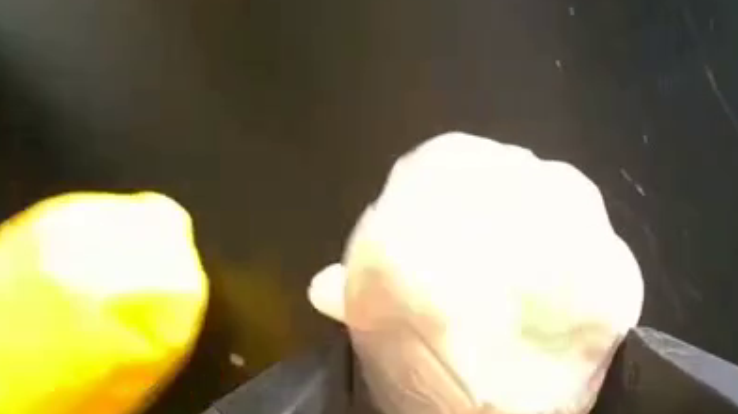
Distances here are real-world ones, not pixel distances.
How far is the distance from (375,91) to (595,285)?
10.1 cm

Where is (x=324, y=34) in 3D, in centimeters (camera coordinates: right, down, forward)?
(-1.3, -5.3, 19.8)

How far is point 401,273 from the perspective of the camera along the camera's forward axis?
0.317 feet

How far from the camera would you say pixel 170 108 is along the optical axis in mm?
212

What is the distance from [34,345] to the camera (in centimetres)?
13.8

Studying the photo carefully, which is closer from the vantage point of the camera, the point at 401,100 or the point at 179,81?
the point at 401,100

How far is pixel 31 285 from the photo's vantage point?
5.58 inches

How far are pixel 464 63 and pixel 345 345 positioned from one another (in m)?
0.100

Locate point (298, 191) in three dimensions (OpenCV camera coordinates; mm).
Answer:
(-19, -4, 174)

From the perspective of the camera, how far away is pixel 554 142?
149 millimetres

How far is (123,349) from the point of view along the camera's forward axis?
0.462 ft

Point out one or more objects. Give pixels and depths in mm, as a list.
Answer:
- lemon (51, 356): 137 mm

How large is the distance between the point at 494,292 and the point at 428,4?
0.385 ft

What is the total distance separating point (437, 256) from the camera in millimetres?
97

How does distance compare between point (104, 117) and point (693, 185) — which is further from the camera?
point (104, 117)

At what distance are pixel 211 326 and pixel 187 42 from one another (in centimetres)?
10.8

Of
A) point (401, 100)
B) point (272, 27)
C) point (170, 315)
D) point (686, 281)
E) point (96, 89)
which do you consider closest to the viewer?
point (686, 281)

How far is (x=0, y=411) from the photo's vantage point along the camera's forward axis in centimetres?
13.6
